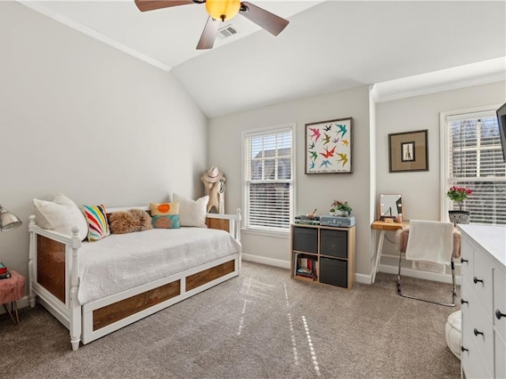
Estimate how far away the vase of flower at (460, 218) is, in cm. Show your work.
Endpoints: (448, 216), (469, 216)
True size ~ 23.1 cm
Size in pixels = 469 - 448 = 21 px
Focal length ~ 270 px
Depth = focal length * true size / size in pixels = 270 * 23.1 / 21 = 297.0 cm
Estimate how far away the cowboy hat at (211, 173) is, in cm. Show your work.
Endpoints: (201, 178), (224, 178)
True size ~ 36.8 cm
Size in pixels = 224 - 201 = 23 px
Depth = focal length * true size / size in pixels = 270 * 36.8 / 23 = 432.0 cm
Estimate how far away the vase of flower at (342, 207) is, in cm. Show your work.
Endpoints: (329, 209), (352, 209)
True size ~ 27.4 cm
Size in pixels = 352 - 329 = 23 px
Depth = focal length * true size / size in pixels = 270 * 27.4 / 23 = 321.7 cm
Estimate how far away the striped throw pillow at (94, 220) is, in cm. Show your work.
Endpoints: (91, 205), (97, 240)
True size ~ 37.7 cm
Size in pixels = sqrt((97 - 91)**2 + (240 - 205)**2) = 36 px
Depth = focal length * true size / size in pixels = 270 * 37.7 / 36 = 282.8 cm
